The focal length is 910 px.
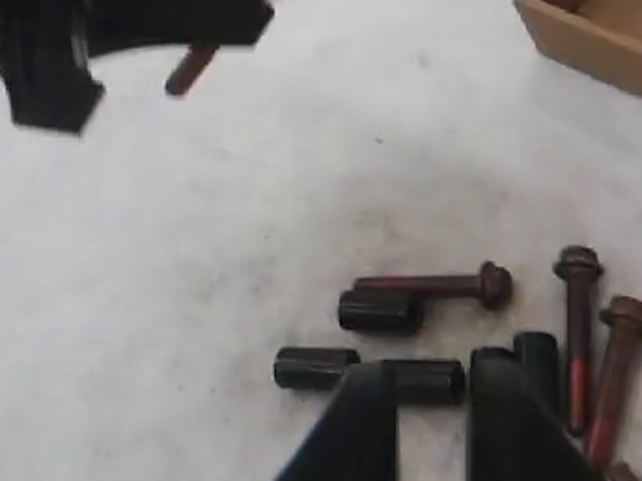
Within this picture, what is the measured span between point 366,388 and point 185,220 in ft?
1.285

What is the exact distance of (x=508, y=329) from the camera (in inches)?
14.83

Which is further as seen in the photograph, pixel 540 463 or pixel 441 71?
pixel 441 71

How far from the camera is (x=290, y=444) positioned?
0.394 metres

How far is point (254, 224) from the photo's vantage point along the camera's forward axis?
0.468m

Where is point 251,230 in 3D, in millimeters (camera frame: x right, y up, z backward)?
(-35, 5, -467)

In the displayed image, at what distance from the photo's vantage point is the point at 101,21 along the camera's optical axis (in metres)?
0.312

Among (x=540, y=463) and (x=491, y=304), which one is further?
(x=491, y=304)

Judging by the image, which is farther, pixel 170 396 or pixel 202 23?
pixel 170 396

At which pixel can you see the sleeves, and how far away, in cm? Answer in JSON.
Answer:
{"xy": [377, 312], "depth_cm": 39.2}

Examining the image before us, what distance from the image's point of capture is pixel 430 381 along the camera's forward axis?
0.363 m

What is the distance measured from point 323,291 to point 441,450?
98 millimetres

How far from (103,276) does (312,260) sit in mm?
120

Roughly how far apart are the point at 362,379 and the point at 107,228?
0.420 metres

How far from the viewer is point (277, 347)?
423mm

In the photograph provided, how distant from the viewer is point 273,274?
446mm

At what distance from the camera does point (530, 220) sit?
15.68 inches

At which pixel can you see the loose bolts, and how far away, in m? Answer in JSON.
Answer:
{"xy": [577, 327], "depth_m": 0.351}

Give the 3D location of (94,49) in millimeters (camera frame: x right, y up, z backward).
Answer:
(-76, 65, -320)
